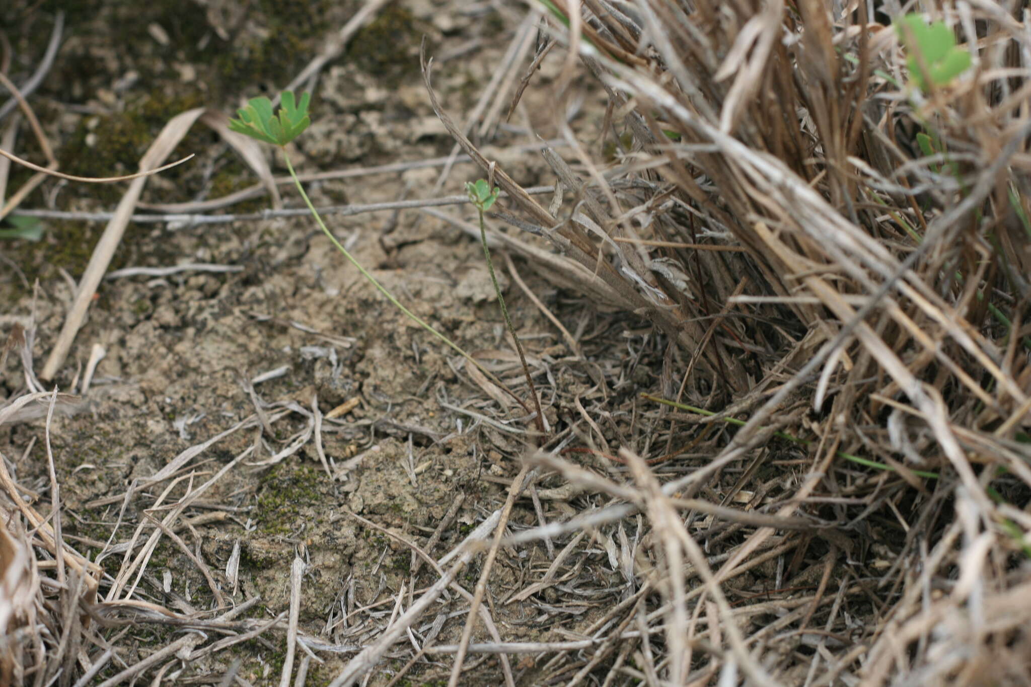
How far into the scene is the small green sprout @ 294,128, counting from the camera? In centimetres, please. -> 19.1 centimetres
Checking: how far is the point at 146,542 from my camera right now? In centimetres, please. -> 18.6 centimetres
Which is the more distant of the point at 207,321 and the point at 267,569? -> The point at 207,321
Q: distance between the small green leaflet @ 273,123 and the small green sprout @ 294,128? In centimetres, please. -> 0.4 centimetres
So which is further, the point at 966,154 or the small green leaflet @ 273,123? -> The small green leaflet @ 273,123
Does the thin plant stalk @ 390,296 sit beyond the 8 centimetres mark from the camera? True or false? -> True
